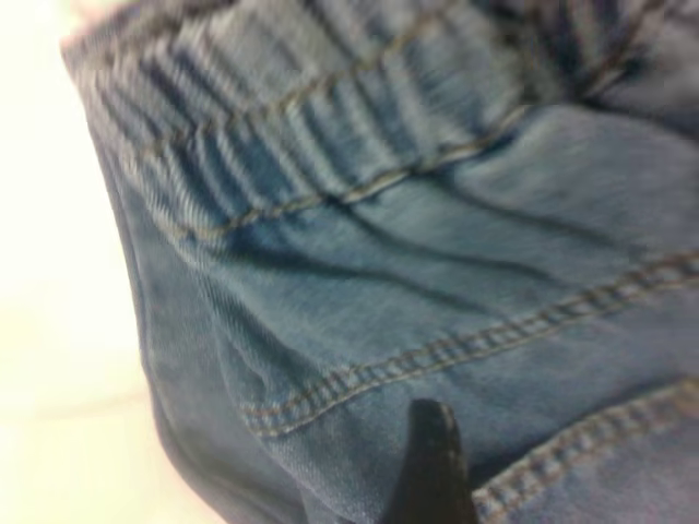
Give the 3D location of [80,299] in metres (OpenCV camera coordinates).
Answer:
(-0.102, 0.012, 0.259)

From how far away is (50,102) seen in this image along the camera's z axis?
0.773 feet

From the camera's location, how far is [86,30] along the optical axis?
0.225m

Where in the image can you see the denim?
[437, 273]

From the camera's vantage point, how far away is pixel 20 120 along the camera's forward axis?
0.241m

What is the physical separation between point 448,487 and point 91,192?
0.193 m

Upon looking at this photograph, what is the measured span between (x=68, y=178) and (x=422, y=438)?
18.7 centimetres

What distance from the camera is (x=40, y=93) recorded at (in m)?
0.236

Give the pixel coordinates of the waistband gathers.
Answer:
(328, 120)

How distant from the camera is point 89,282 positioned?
0.255m

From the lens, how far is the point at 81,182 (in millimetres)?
243

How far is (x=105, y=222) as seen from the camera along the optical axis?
246 millimetres

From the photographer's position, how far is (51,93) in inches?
9.23

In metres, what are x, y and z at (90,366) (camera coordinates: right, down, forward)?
(-0.102, 0.039, 0.267)

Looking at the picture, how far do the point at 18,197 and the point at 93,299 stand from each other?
0.047 metres

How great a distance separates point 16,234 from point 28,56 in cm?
6.7
